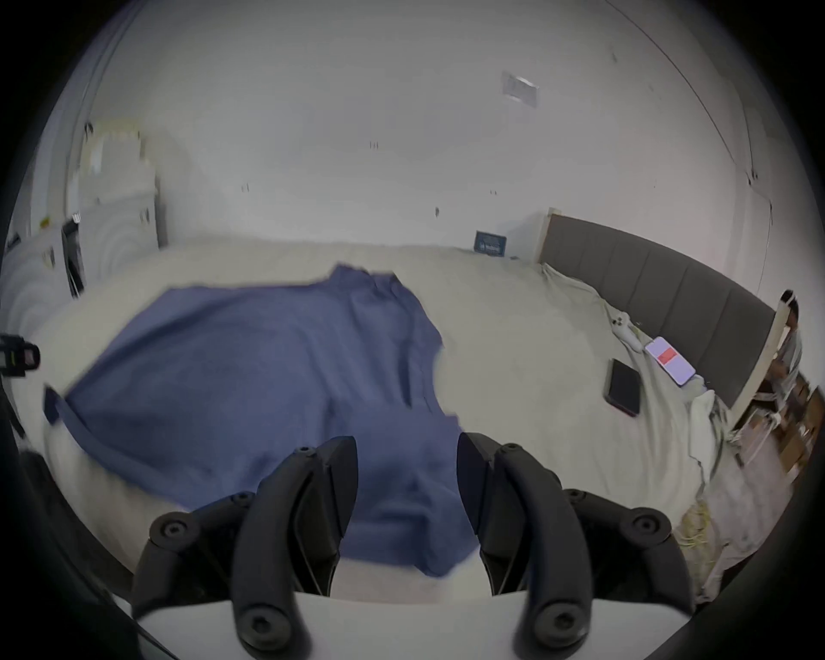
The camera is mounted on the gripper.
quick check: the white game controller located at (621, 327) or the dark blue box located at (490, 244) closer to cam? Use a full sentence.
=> Between the dark blue box located at (490, 244) and the white game controller located at (621, 327), the nearer to the camera turns out to be the white game controller.
